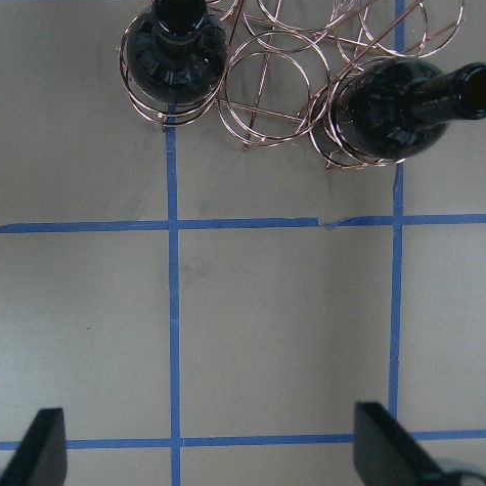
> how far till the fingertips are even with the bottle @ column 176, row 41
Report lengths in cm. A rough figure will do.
10 centimetres
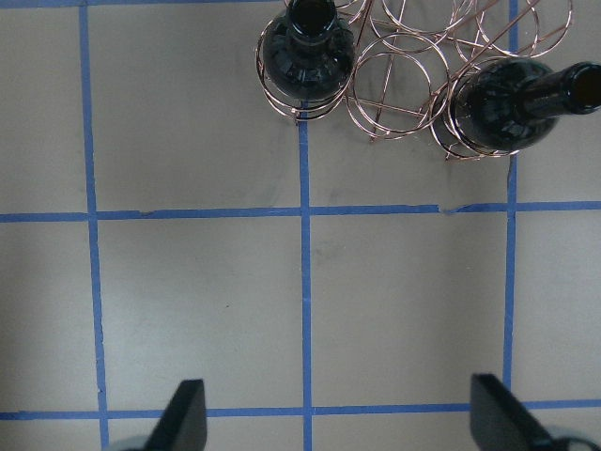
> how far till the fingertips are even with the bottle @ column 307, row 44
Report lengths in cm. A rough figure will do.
10 centimetres
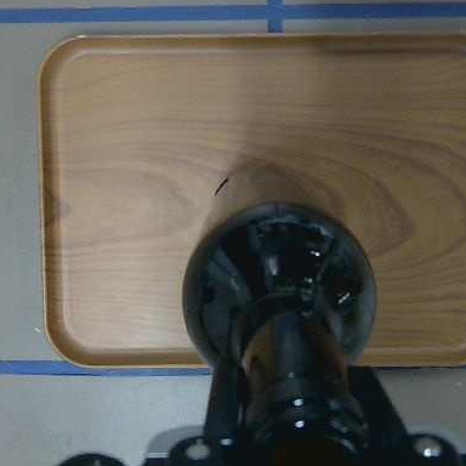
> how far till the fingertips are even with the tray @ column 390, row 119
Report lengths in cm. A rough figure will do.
23 centimetres
